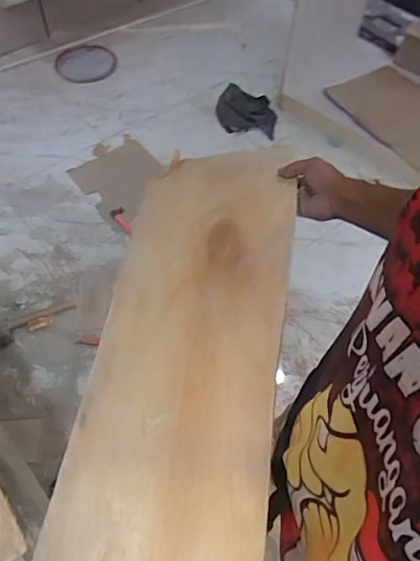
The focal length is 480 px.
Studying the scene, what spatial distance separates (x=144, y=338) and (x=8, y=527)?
0.256 m

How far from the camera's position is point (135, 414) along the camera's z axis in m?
0.530

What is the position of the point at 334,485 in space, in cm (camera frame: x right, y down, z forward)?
(9.5, 15.6, 36.1)

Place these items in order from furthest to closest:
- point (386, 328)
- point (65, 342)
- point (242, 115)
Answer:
point (242, 115), point (65, 342), point (386, 328)

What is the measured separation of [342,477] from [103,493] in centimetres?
25.9

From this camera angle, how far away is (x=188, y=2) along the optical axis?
7.735 feet

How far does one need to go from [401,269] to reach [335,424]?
136 millimetres

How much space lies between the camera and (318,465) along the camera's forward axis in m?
0.386

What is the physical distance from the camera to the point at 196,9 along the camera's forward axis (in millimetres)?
2356

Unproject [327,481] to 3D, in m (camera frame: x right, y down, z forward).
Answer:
(0.092, 0.158, 0.373)

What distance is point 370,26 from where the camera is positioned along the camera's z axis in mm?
2335

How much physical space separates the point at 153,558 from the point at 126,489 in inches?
2.77

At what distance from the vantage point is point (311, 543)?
1.345 feet

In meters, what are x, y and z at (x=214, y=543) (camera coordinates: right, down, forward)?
(0.004, 0.244, 0.436)

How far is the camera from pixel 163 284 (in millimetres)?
639

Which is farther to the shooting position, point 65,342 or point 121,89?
point 121,89

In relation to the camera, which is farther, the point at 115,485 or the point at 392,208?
the point at 392,208

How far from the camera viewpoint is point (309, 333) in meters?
1.507

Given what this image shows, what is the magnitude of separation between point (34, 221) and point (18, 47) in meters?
0.858

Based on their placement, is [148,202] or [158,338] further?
[148,202]

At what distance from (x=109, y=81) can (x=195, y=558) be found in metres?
2.101

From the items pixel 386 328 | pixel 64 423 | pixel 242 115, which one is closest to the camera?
pixel 386 328

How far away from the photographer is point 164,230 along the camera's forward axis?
26.89 inches
